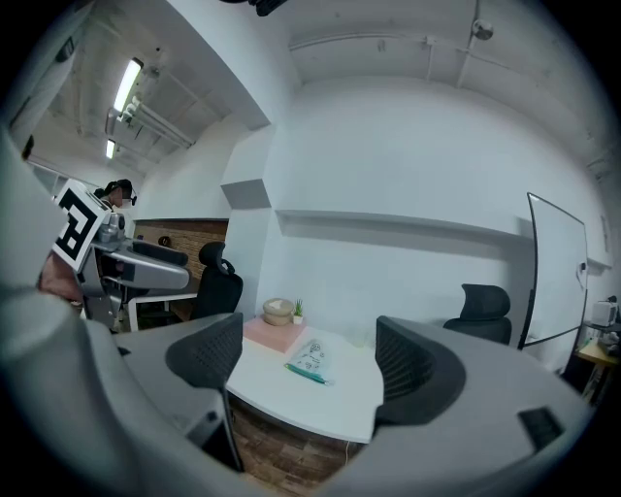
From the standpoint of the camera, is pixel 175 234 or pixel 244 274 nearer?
pixel 244 274

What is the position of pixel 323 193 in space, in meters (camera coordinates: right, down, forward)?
(0.082, -0.310, 0.852)

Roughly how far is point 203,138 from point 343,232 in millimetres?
2557

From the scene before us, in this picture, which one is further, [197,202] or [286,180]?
[197,202]

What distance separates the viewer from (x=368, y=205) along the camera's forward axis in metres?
0.756

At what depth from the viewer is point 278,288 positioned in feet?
3.373

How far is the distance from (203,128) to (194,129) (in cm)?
19.4

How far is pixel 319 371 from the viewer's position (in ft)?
1.397

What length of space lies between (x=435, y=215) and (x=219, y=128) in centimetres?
260.8

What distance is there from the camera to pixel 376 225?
0.874 m

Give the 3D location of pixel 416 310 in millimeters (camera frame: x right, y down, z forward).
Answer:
(641, 391, 724)

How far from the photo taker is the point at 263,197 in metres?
0.901

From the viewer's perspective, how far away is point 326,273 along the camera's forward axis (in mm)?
938

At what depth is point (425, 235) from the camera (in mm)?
767

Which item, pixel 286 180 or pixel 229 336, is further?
pixel 286 180

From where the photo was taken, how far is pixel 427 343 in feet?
0.138

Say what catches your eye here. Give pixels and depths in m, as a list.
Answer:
- pouch (310, 360): 0.482 m

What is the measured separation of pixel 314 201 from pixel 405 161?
60.7 cm
